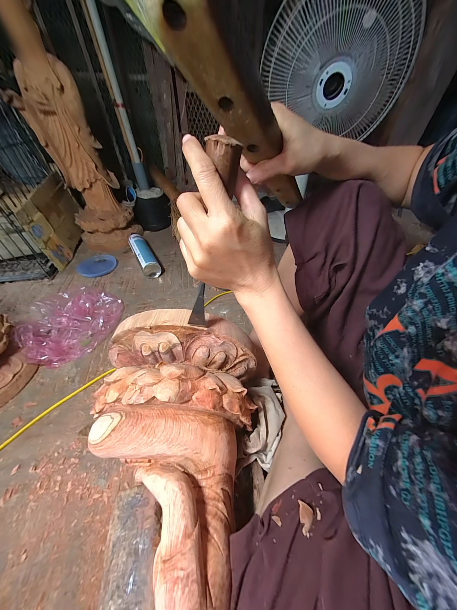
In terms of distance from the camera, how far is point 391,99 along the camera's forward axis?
63.7cm

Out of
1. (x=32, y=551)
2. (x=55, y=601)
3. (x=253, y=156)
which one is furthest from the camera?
(x=32, y=551)

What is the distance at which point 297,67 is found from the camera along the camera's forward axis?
1.877 ft

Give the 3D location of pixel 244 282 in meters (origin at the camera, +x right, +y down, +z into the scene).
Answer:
(0.015, -0.022, 0.198)

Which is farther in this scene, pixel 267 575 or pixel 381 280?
pixel 381 280

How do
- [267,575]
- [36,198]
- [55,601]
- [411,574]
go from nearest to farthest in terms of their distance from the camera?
[411,574] → [267,575] → [55,601] → [36,198]

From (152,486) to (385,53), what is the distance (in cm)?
107.1

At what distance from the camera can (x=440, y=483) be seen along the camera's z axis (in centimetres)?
13.4

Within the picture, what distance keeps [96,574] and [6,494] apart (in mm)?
206

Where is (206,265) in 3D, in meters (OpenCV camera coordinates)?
(-0.020, -0.035, 0.179)

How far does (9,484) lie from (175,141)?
119.7 centimetres

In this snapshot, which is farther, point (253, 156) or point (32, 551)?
point (32, 551)

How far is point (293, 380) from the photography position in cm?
20.4

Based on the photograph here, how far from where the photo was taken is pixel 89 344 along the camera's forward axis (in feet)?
1.812

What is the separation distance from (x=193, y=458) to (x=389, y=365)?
0.256 meters

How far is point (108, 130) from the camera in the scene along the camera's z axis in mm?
871

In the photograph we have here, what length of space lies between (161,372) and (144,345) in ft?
0.182

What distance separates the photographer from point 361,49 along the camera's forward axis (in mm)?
547

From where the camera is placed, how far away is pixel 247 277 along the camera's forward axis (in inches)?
7.62

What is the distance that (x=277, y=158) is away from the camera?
23.2cm

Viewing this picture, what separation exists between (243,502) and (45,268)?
36.03 inches

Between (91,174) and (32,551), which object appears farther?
(91,174)

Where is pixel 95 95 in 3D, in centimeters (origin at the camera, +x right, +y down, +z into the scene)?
(-52.7, -83.0, 80.3)
